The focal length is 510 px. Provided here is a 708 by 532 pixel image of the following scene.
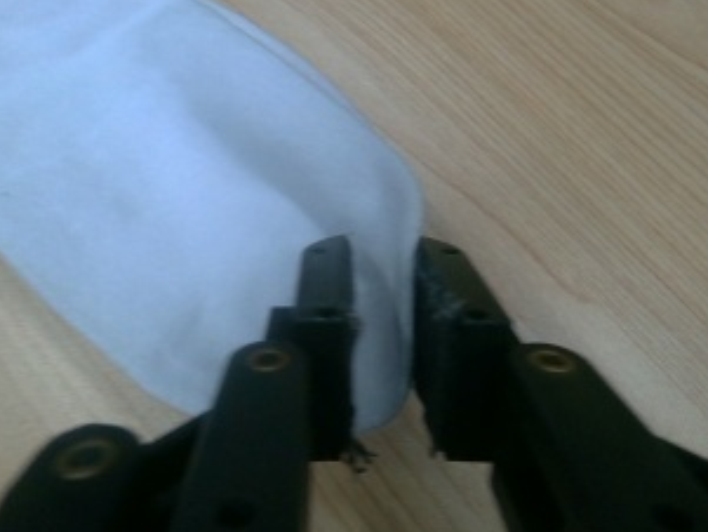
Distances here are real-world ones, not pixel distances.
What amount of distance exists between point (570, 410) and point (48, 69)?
0.13 metres

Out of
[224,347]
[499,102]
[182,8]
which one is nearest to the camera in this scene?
[224,347]

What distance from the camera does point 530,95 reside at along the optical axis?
0.496 ft

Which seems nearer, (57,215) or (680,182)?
(57,215)

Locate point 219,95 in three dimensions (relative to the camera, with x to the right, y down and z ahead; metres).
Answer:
(-0.032, -0.040, 0.119)

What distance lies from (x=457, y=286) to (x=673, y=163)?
0.11 metres

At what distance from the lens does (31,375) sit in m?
0.12

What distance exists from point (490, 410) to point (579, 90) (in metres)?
0.12

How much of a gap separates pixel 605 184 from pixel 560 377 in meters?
0.10

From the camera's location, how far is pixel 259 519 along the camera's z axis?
47 millimetres

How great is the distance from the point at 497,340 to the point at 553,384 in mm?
11

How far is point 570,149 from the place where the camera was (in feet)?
0.49

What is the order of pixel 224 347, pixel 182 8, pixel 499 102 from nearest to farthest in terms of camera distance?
1. pixel 224 347
2. pixel 182 8
3. pixel 499 102

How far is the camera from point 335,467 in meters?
0.12

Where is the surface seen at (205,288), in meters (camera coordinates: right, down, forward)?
(-0.031, 0.005, 0.106)

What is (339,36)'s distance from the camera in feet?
0.49

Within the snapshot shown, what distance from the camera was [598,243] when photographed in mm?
143

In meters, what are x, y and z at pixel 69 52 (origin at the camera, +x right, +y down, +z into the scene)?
(-0.071, -0.053, 0.122)

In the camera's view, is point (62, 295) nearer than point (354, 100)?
Yes

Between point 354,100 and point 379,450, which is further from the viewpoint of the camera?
point 354,100

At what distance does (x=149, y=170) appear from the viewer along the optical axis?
0.11m

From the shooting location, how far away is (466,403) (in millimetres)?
77

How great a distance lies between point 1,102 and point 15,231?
0.03m
